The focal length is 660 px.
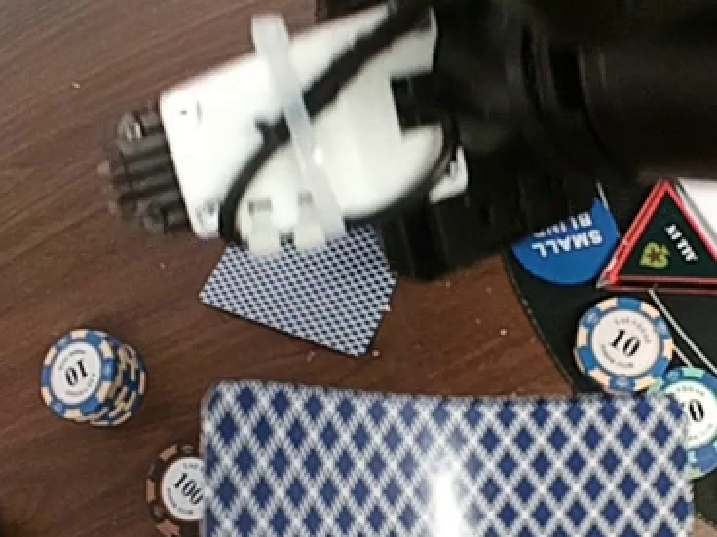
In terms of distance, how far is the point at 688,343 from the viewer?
25.0 cm

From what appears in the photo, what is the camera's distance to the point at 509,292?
0.278m

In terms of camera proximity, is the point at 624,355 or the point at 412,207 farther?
the point at 624,355

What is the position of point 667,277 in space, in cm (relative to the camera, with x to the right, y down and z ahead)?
(13.3, 0.3, 26.1)

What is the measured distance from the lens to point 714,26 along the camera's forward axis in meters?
0.094

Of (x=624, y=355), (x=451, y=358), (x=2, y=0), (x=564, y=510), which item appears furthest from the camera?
(x=2, y=0)

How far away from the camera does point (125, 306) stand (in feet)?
1.028

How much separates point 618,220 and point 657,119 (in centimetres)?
17.8

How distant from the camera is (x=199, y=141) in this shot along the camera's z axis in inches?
6.08

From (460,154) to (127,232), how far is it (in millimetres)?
220

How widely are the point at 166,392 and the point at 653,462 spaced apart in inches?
10.04

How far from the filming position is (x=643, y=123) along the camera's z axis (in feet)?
0.375

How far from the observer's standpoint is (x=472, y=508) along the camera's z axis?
68mm

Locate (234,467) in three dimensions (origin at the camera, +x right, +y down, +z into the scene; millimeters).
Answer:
(-14, 22, 69)

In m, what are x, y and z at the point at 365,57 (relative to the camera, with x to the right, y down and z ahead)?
(0.001, -0.051, 0.153)

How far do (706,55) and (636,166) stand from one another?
0.111 ft

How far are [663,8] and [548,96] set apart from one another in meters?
0.052

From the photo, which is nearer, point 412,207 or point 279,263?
point 412,207

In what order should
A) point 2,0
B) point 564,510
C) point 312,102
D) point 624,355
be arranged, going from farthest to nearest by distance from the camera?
point 2,0 → point 624,355 → point 312,102 → point 564,510

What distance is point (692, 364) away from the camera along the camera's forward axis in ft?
0.805

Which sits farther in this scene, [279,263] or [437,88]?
[279,263]

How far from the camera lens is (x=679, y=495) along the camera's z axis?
68 millimetres

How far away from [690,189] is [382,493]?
26.7cm
